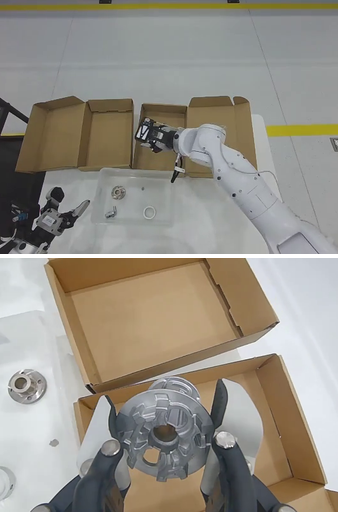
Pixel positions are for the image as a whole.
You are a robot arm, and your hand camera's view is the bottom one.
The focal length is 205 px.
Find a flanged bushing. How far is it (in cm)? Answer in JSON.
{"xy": [27, 386], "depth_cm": 30.7}
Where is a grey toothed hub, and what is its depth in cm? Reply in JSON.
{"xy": [165, 440], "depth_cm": 11.7}
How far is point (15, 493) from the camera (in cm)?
29.0
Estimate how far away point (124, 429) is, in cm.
11.3
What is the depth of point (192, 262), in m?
0.41
